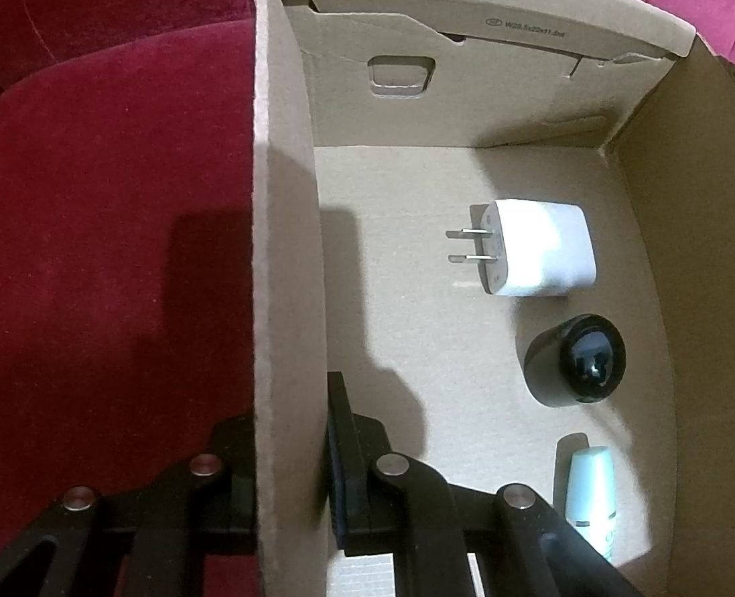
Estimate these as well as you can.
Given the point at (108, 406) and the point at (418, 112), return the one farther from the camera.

the point at (418, 112)

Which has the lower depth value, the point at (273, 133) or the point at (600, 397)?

the point at (273, 133)

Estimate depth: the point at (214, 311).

0.179 m

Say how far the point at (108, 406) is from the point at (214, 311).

0.069 m

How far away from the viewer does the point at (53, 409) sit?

0.154 m

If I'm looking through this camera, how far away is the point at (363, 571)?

0.153 m

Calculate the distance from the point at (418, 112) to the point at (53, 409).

0.234 m

